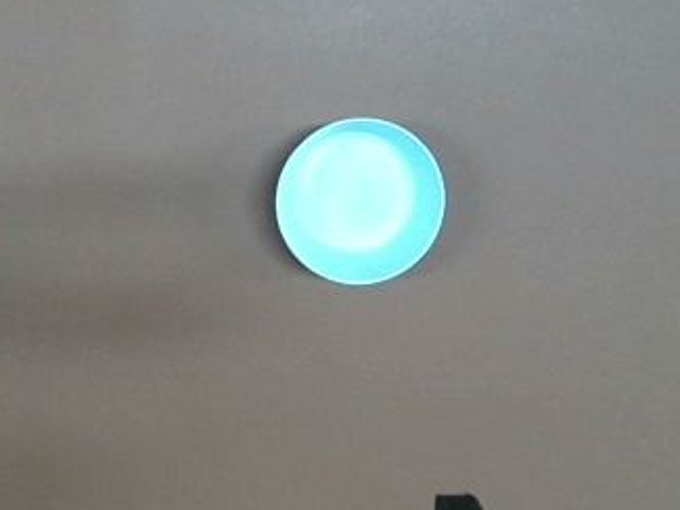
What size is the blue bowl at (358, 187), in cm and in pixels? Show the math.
Physical size: about 12.0 cm
Edges: (277, 200), (444, 200)
Size in pixels = 444 - 277 = 167 px
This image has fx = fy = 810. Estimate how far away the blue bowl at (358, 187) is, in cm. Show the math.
Depth = focal length * physical size / size in pixels = 810 * 12.0 / 167 = 58.2 cm
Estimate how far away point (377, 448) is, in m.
0.652
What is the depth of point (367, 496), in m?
0.660
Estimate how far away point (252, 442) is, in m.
0.653
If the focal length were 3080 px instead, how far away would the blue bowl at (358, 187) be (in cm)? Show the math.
Depth = focal length * physical size / size in pixels = 3080 * 12.0 / 167 = 221.3 cm
